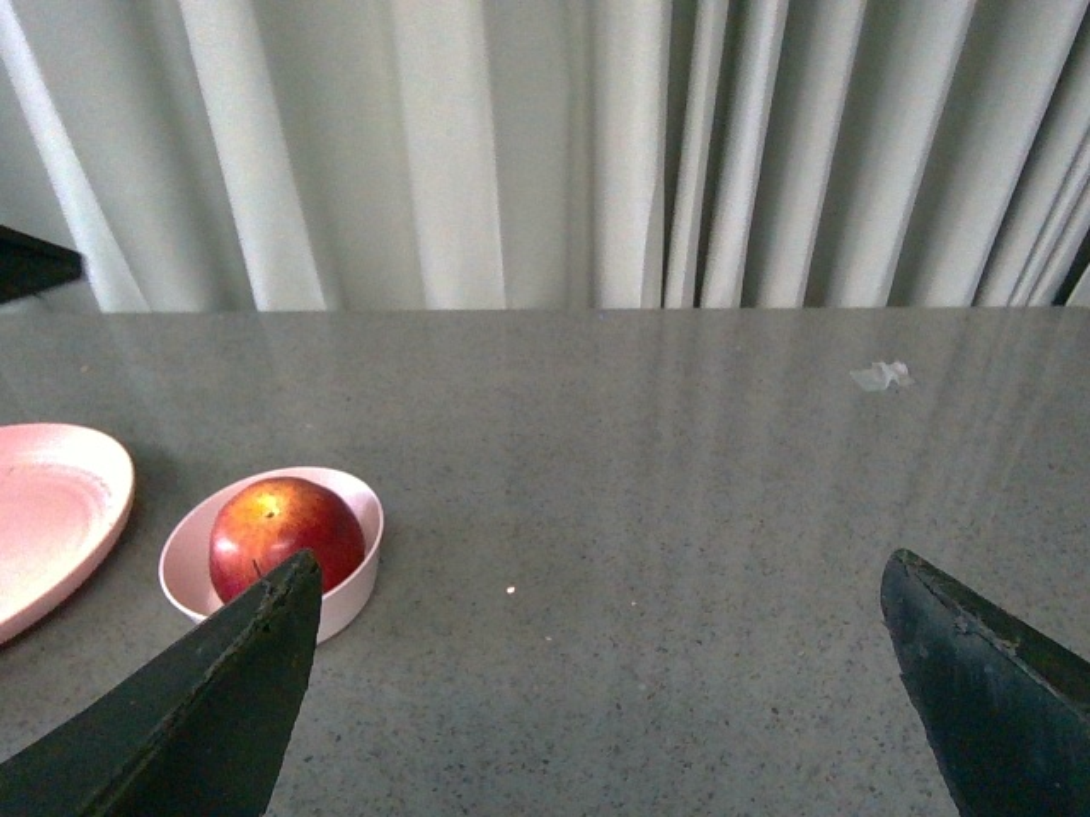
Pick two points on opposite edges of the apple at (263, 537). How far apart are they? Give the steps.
Actual size ≈ 7.3 cm
Endpoints: (210, 544), (359, 527)
Size in the image = √((359 − 210)² + (544 − 527)²) = 150 px
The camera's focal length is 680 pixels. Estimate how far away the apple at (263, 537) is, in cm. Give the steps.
Distance from the camera = focal length × actual size ÷ size in the image = 680 × 7.3 ÷ 150 = 33.1 cm
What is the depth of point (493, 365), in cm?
62.8
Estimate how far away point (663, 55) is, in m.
0.556
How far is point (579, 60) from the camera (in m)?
0.587
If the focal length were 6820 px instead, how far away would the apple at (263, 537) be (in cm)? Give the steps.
Distance from the camera = focal length × actual size ÷ size in the image = 6820 × 7.3 ÷ 150 = 331.9 cm
